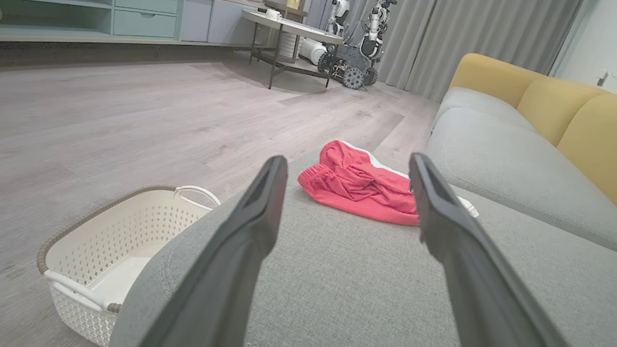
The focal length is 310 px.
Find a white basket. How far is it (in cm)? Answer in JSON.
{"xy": [96, 255], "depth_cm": 60.5}
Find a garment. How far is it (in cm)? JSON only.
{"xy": [349, 183], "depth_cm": 44.5}
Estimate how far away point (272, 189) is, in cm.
8.9
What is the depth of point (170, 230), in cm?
71.2
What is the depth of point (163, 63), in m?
2.024
